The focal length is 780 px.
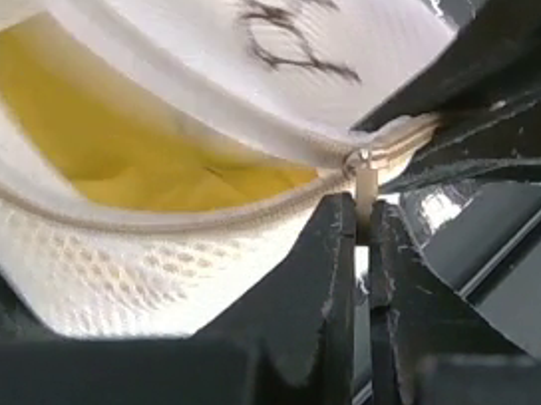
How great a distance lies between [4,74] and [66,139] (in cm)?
2.3

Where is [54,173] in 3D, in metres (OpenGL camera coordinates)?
(-0.050, 0.007, -0.189)

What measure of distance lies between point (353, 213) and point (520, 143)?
0.047m

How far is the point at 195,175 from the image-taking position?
7.41 inches

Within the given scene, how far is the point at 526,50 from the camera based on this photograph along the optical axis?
0.155 m

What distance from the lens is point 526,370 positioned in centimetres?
3.3

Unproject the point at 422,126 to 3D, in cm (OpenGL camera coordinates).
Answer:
(3.6, 1.8, -18.1)

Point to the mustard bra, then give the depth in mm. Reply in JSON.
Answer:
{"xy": [96, 135], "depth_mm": 193}

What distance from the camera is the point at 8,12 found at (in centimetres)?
20.2

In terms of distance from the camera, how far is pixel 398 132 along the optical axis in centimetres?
18.0

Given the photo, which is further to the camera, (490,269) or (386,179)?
(490,269)

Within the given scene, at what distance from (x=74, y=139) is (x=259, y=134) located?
0.049m

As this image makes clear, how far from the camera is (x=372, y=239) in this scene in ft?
0.392

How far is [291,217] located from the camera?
0.172m

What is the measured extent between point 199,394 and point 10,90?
17.5 cm

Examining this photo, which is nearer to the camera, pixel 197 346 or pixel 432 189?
pixel 197 346

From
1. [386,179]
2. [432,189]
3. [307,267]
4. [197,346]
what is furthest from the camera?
[432,189]

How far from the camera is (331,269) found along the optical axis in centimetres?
10.4
